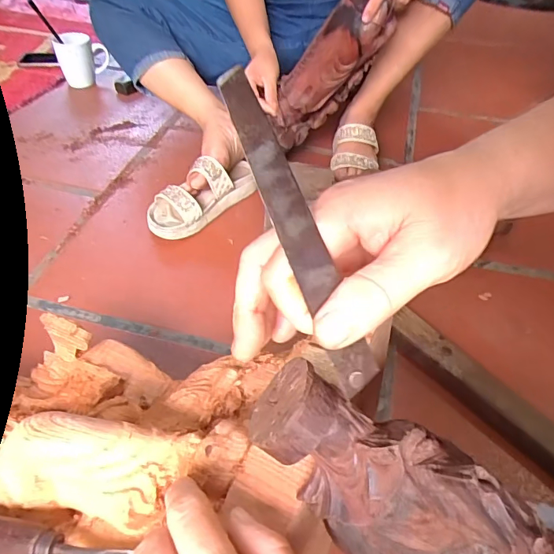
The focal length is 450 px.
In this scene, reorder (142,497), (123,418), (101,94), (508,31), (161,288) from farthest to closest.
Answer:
1. (508,31)
2. (101,94)
3. (161,288)
4. (123,418)
5. (142,497)

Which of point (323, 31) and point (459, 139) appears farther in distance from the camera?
point (459, 139)

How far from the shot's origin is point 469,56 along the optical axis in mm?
1288

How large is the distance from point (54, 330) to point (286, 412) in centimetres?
31.6

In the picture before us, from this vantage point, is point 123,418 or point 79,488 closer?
point 79,488

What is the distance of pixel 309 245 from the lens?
189mm

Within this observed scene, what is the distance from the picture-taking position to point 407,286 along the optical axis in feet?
0.59

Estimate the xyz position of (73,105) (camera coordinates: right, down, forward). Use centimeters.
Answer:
(-44.9, -38.0, 99.7)

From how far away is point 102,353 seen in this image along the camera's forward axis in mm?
454

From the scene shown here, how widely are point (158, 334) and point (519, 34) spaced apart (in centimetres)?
150.5

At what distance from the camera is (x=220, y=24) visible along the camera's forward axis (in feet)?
2.89

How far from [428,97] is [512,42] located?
46.6 centimetres

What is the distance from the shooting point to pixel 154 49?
812mm

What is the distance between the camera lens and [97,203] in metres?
0.78

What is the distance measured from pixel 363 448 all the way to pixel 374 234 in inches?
4.03

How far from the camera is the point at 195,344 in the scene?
0.59 meters

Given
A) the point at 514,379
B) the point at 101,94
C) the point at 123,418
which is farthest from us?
the point at 101,94

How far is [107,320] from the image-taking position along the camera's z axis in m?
0.60

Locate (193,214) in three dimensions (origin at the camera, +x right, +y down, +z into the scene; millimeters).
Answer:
(-130, -97, 702)

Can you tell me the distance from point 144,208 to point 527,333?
59.9cm

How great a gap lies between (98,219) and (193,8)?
17.86 inches

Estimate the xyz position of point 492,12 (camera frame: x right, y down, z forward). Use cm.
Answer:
(71.8, -88.3, 150.5)

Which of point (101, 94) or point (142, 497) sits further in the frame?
point (101, 94)
